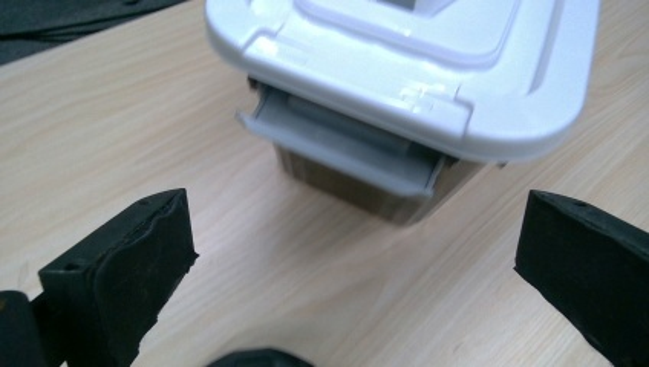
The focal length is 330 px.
<question>Estimate the camera's range to the point at (118, 146).</question>
<answer>I'd say 10.4 inches.</answer>
<question>Does the point at (184, 130) lie beyond 20 inches of the camera? (Y/N)</question>
<answer>N</answer>
<question>Which lies at a shorter distance from the camera: the point at (536, 314) or the point at (132, 60)?</question>
<answer>The closer one is the point at (536, 314).</answer>
